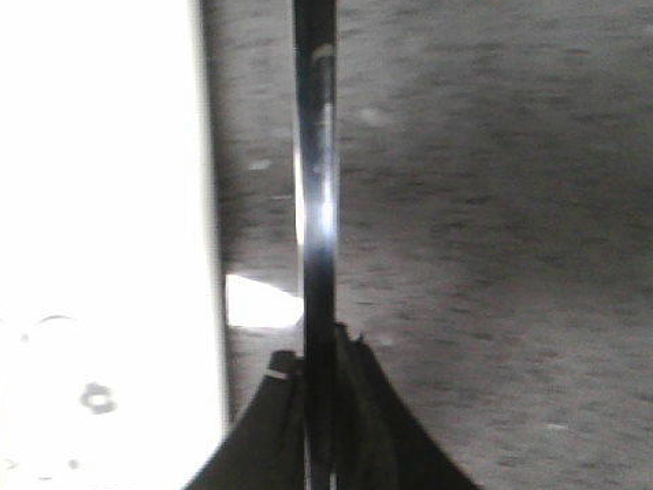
1. quick check: the worktop at <508, 178> or the thin shiny metal utensil at <315, 178> closer to cam? Reply in plain English.
In the comparison between the worktop at <508, 178> and the thin shiny metal utensil at <315, 178>, the closer to the camera is the thin shiny metal utensil.
2. I need to know if the point at <132, 453> is closer than 0.46 m to the camera.
yep
3. Measure how far the thin shiny metal utensil at <315, 178> and the point at <132, 453> are from each other. Reply in plain English.
In the real scene, the thin shiny metal utensil at <315, 178> and the point at <132, 453> are separated by 0.149 m, point to point.
4. What's the camera depth reading for the point at <216, 190>? Reply in plain English.
The scene depth at the point at <216, 190> is 0.204 m.
